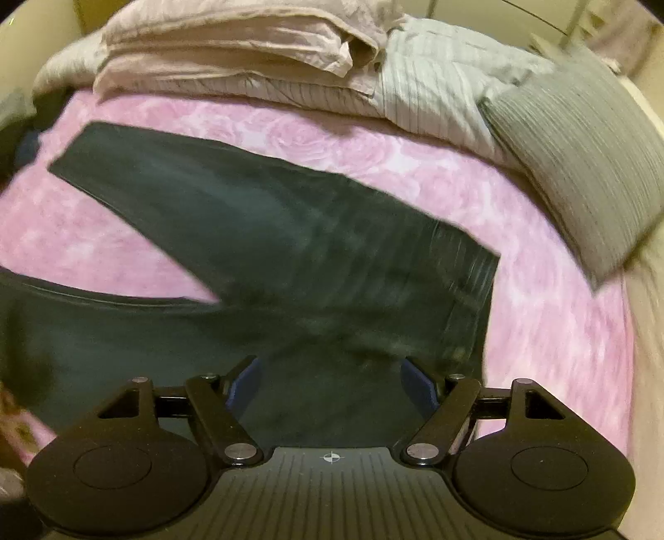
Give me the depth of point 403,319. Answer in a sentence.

The camera is separated from point 403,319 by 0.350 m.

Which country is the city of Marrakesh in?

Morocco

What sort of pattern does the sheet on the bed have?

A floral pattern

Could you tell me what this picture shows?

A gripper reaches over a bed where a pair of dark trousers is spread out on a pink and white sheet, with pillows and folded bedding around the edges.

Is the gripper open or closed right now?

Open

